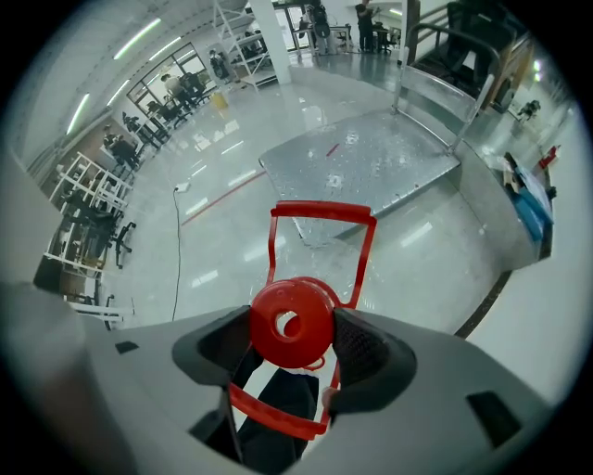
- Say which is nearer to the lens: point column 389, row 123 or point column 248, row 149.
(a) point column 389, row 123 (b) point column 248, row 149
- a
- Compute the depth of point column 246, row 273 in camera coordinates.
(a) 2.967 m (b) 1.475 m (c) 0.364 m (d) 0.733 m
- d
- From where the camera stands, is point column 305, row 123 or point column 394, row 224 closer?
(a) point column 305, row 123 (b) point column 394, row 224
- b
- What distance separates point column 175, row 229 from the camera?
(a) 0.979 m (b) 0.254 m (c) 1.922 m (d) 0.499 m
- a
